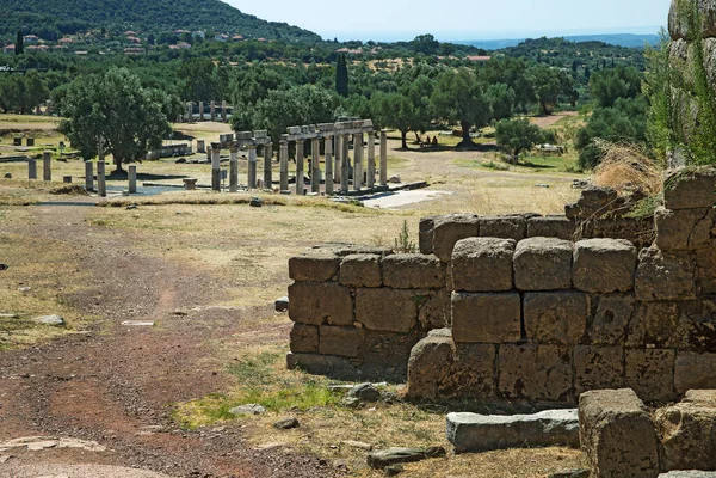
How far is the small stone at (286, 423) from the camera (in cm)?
1312.5
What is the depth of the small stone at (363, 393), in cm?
1421.1
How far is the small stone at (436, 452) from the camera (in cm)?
1188.3
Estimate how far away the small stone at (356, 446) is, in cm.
1239.8
